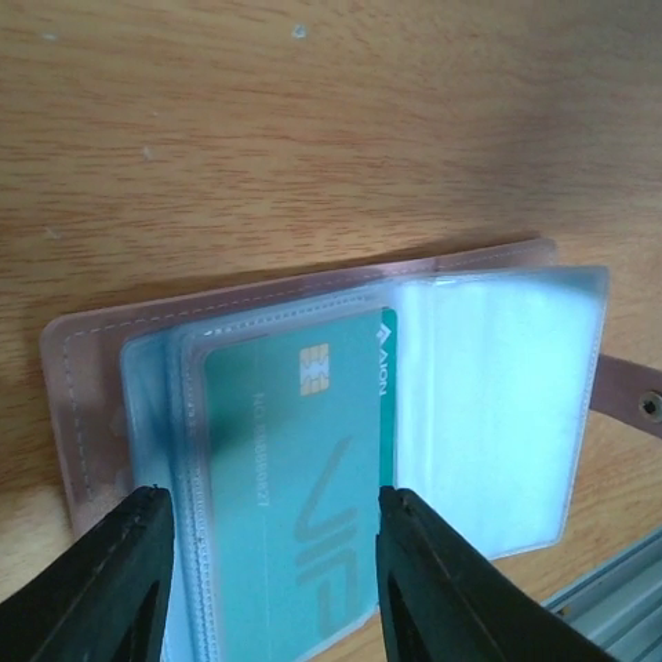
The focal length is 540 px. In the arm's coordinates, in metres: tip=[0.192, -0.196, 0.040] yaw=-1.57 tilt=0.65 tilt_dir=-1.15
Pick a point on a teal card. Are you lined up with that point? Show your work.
Teal card: at (298, 406)
Spot straight below the gripper: (222, 475)
Offset right in the image ≈ 0.019 m
Offset up in the image ≈ 0.012 m
Image right, in the arm's axes = (cos(yaw), sin(yaw)) = (cos(-1.57), sin(-1.57)) = (0.001, -1.000)
Image up, in the arm's axes = (-sin(yaw), cos(yaw)) = (1.000, 0.001)
Move = offset right * image right + offset up * image up = 0.019 * (0.001, -1.000) + 0.012 * (1.000, 0.001) = (0.012, -0.019) m
New position = tip + move = (0.192, -0.196) + (0.012, -0.019) = (0.204, -0.215) m
Length of the move = sqrt(0.012^2 + (-0.019)^2) = 0.022 m
Lined up (within 0.02 m)? 0.022 >= 0.02, so no
